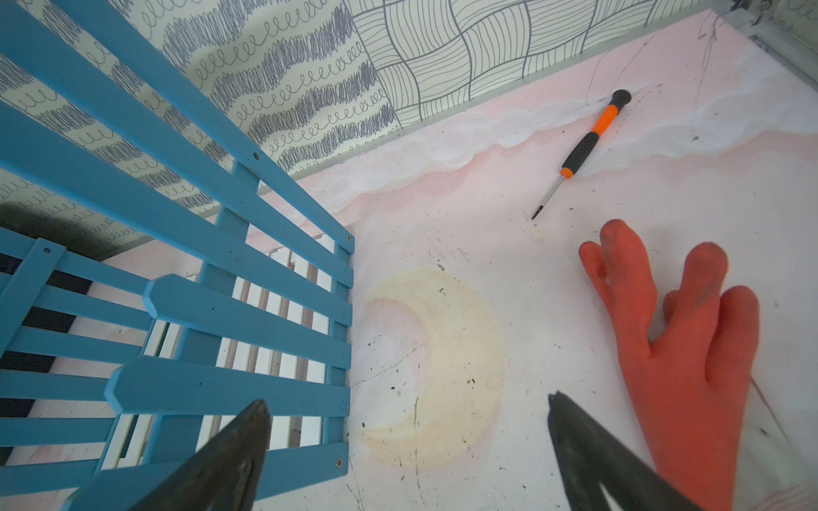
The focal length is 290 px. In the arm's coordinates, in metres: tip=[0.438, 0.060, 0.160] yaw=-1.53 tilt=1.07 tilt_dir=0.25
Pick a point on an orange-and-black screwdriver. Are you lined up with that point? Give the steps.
Orange-and-black screwdriver: pixel (583, 146)
Going straight down, the gripper lands at: (477, 433)
Error right in the image ≈ 0.126 m
Error up in the image ≈ 0.206 m
Image right, in the arm's axes = (cos(yaw), sin(yaw)) = (cos(-1.53), sin(-1.53)) = (0.041, -0.999)
Image up, in the arm's axes = (-sin(yaw), cos(yaw)) = (0.999, 0.041)
Move = error right × image right + error up × image up = 0.126 × (0.041, -0.999) + 0.206 × (0.999, 0.041) = (0.211, -0.117) m
Goal = tip + move = (0.438, 0.060) + (0.211, -0.117) = (0.649, -0.057) m
Distance to move = √(0.211² + (-0.117)²) = 0.241 m
Lined up (within 0.02 m)? 0.241 ≥ 0.02, so no
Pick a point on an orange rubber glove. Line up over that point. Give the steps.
Orange rubber glove: pixel (681, 353)
Going straight down, the gripper lands at: (477, 433)
Error right in the image ≈ 0.122 m
Error up in the image ≈ 0.034 m
Image right, in the arm's axes = (cos(yaw), sin(yaw)) = (cos(-1.53), sin(-1.53)) = (0.041, -0.999)
Image up, in the arm's axes = (-sin(yaw), cos(yaw)) = (0.999, 0.041)
Move = error right × image right + error up × image up = 0.122 × (0.041, -0.999) + 0.034 × (0.999, 0.041) = (0.039, -0.120) m
Goal = tip + move = (0.438, 0.060) + (0.039, -0.120) = (0.477, -0.060) m
Distance to move = √(0.039² + (-0.120)²) = 0.126 m
Lined up before the move (within 0.02 m)? 0.126 ≥ 0.02, so no
